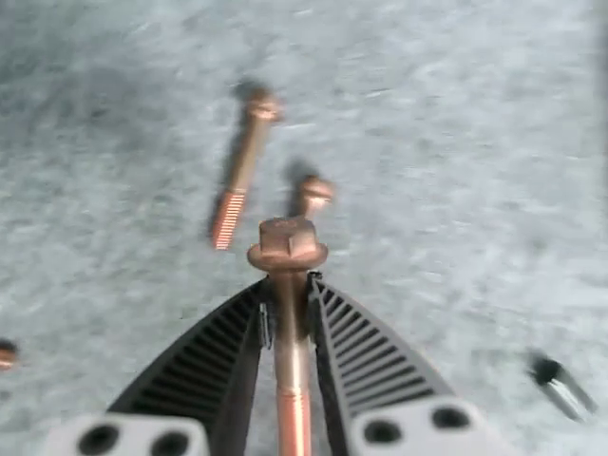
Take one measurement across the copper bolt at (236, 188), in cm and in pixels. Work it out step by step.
Physical span ≈ 7.7 cm
Endpoints: (217, 248), (269, 92)
Span in pixels = sqrt((269 - 217)^2 + (248 - 92)^2) = 164 px
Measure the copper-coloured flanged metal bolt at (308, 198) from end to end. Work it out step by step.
Physical span ≈ 1.9 cm
Endpoints: (299, 208), (327, 180)
Span in pixels = sqrt((327 - 299)^2 + (208 - 180)^2) = 40 px
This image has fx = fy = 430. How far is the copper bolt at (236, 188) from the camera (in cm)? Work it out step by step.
Distance from the camera = focal length * physical span / span in pixels = 430 * 7.7 / 164 = 20.2 cm
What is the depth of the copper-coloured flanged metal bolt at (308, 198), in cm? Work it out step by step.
Distance from the camera = focal length * physical span / span in pixels = 430 * 1.9 / 40 = 20.4 cm
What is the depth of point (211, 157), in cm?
20.5
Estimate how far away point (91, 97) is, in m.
0.192
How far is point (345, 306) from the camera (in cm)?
11.3
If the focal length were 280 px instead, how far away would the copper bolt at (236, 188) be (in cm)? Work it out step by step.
Distance from the camera = focal length * physical span / span in pixels = 280 * 7.7 / 164 = 13.1 cm
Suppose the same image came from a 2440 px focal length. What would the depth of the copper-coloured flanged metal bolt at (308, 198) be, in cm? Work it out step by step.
Distance from the camera = focal length * physical span / span in pixels = 2440 * 1.9 / 40 = 115.9 cm
